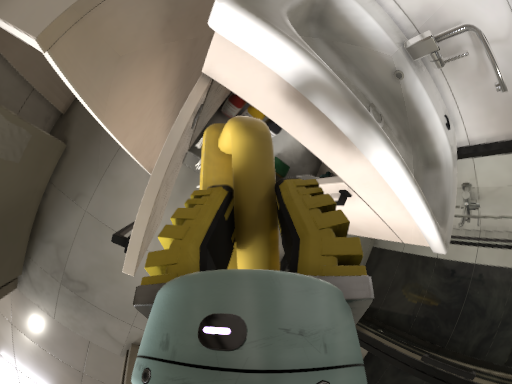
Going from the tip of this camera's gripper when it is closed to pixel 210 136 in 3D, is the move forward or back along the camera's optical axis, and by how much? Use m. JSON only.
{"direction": "forward", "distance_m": 0.035}

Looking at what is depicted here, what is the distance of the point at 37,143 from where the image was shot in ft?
1.426

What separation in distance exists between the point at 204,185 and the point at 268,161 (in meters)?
0.057

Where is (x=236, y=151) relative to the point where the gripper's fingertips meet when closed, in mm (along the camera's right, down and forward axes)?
(-11, -36, -3)

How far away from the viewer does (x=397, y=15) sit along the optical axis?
0.885 feet

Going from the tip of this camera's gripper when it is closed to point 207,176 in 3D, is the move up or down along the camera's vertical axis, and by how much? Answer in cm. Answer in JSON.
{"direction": "up", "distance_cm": 2.5}

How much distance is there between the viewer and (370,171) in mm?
284

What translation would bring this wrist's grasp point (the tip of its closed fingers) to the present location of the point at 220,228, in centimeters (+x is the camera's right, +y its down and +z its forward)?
(-1.7, 0.5, -2.2)

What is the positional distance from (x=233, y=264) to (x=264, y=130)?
4.02 inches

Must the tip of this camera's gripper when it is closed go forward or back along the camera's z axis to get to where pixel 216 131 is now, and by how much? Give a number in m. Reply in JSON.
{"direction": "forward", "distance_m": 0.038}

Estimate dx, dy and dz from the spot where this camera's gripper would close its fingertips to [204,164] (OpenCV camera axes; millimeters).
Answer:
(-40, -34, 32)

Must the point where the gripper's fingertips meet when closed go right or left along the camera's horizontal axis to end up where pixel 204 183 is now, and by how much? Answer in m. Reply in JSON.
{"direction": "left", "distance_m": 0.039}

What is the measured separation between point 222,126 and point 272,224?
9.2 cm

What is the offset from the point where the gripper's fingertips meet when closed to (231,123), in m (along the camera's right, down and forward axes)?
(-0.016, -0.057, 0.005)

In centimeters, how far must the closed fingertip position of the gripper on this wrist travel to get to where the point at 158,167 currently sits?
18.1

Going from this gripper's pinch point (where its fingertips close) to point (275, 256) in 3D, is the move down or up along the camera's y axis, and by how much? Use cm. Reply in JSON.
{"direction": "down", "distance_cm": 2.5}

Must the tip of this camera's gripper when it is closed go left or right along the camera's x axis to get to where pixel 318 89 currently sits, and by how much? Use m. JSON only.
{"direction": "right", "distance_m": 0.063}

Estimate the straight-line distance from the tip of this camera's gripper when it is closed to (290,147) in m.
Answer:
0.923

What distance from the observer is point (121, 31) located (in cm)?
12.0

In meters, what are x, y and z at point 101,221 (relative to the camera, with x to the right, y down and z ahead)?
(-0.722, 0.138, 0.741)
